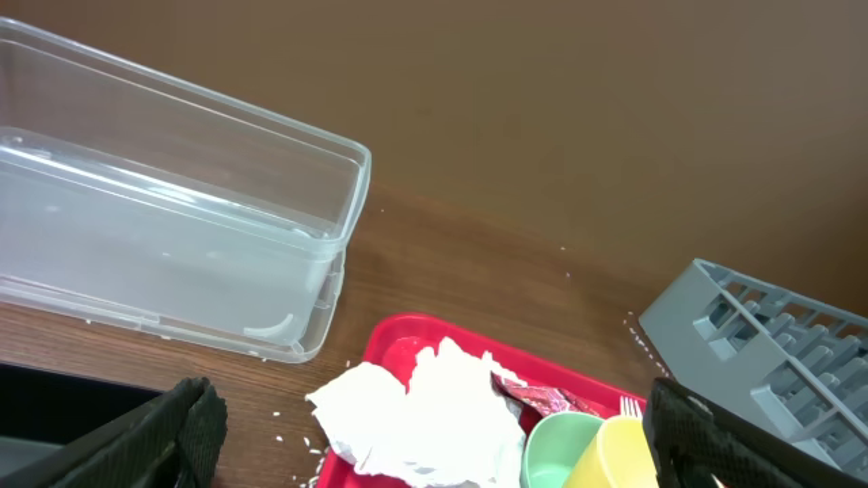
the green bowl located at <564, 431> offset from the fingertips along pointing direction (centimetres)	14.1
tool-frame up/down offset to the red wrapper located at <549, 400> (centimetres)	18.2 down
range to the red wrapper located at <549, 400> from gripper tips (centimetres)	27.0
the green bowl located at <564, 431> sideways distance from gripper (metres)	0.089 right
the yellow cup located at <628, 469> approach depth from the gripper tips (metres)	0.103
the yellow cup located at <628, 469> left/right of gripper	right
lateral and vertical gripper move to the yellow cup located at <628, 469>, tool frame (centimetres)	11.5 right, 16.1 down
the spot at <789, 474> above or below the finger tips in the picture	below
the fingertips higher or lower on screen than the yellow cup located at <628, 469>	higher
